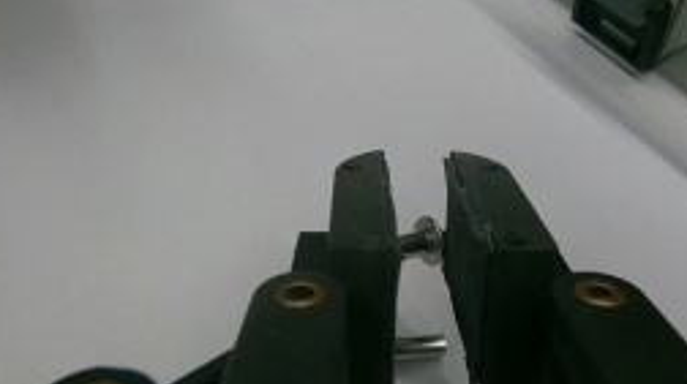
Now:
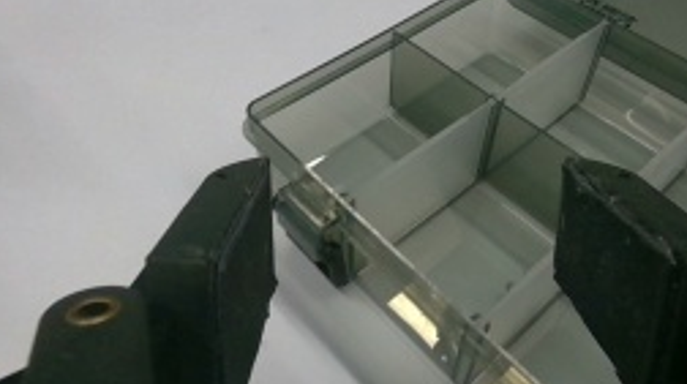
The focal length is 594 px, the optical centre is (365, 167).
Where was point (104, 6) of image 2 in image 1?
out of view
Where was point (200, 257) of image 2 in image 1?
on the gripper
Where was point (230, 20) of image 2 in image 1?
out of view
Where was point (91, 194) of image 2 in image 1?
out of view
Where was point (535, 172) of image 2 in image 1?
out of view
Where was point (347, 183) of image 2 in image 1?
out of view
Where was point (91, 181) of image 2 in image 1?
out of view
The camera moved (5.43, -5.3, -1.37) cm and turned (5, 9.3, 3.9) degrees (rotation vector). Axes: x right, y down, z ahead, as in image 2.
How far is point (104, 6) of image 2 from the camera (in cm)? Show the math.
Match in image 1: out of view, so can't triangulate
Depth: about 29.0 cm
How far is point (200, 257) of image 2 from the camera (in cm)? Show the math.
Match in image 1: it moves with the camera, so can't triangulate
Depth: about 7.1 cm
